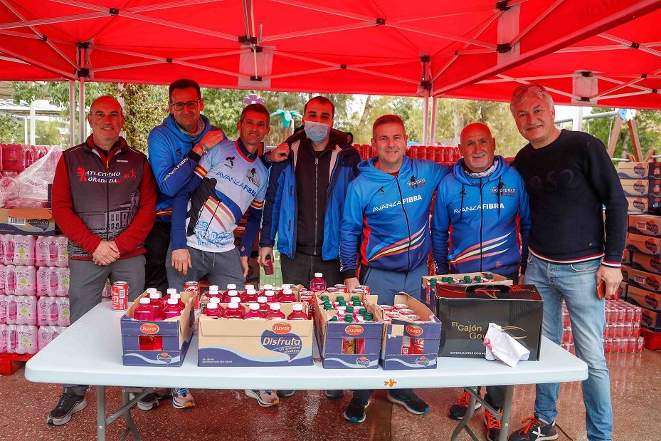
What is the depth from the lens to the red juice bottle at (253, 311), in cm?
186.3
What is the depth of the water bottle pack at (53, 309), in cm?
382.8
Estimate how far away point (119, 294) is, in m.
2.44
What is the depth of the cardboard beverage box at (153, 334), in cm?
177.7
